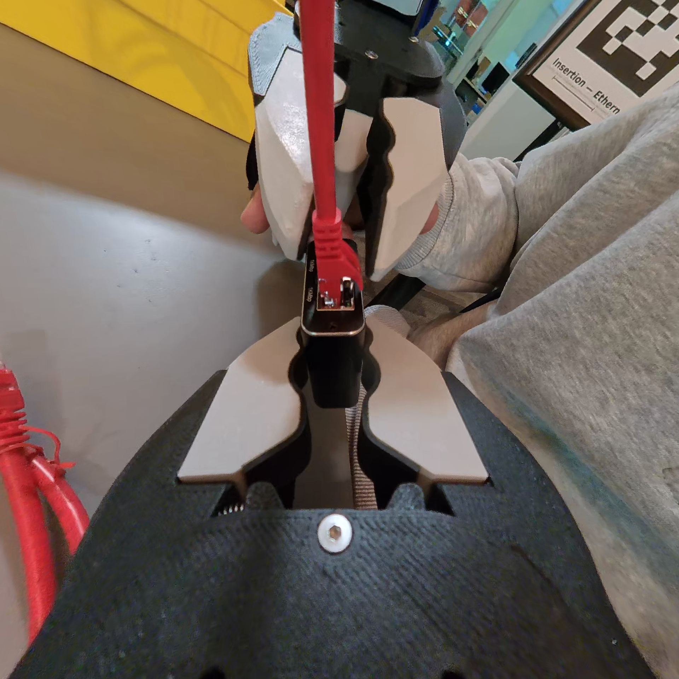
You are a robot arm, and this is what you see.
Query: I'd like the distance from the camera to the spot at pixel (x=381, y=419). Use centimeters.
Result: 7.6
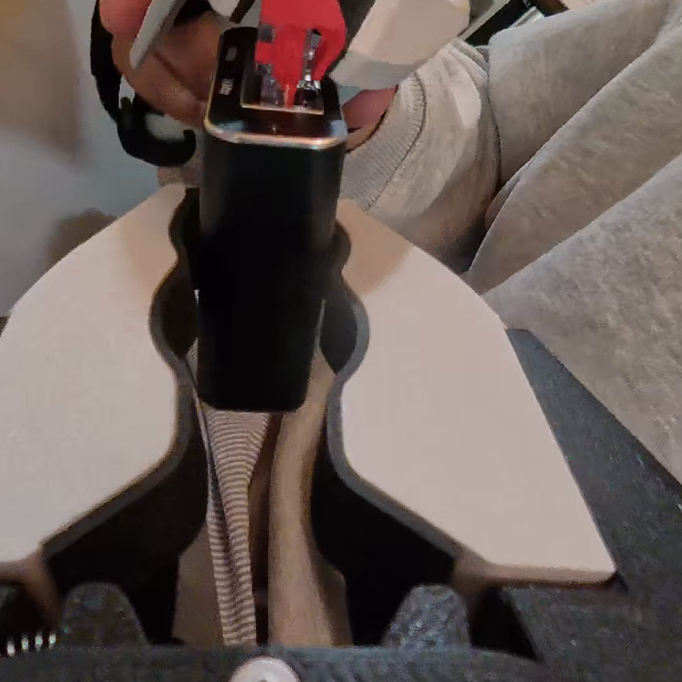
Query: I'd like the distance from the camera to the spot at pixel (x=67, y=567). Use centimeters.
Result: 6.5
